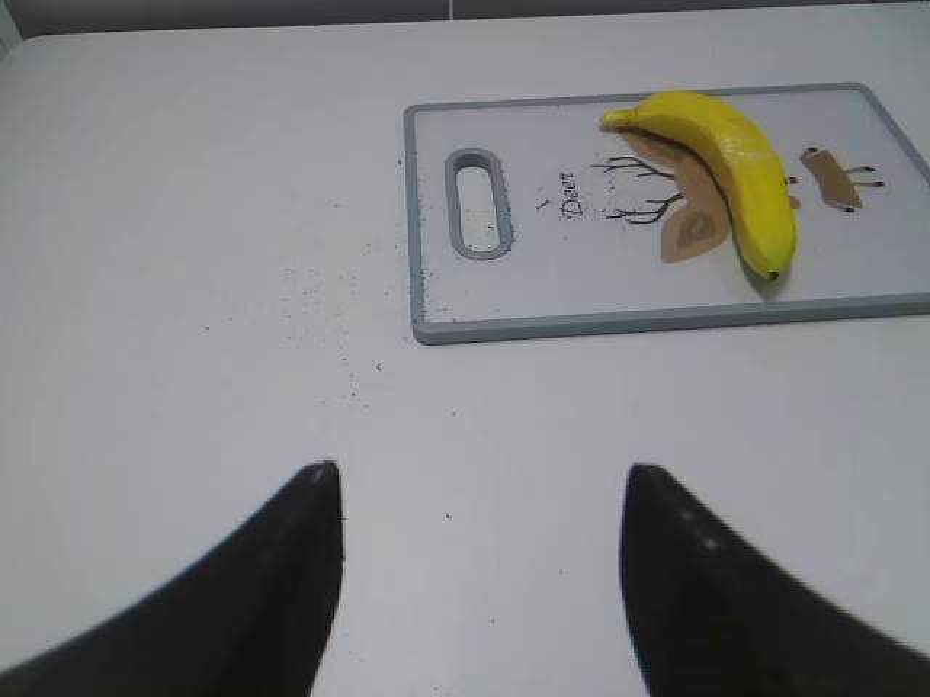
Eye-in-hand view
**Question:** If you ran np.fliplr on the photo, which side would the plastic banana at x=744, y=166 appear on, left or right?
Options: right | left
**Answer:** left

**Question:** Suppose a toy car drives from the cutting board at x=605, y=238 straight to the photo's left side. Does it have to cross the middle of the photo?
Options: no | yes
**Answer:** yes

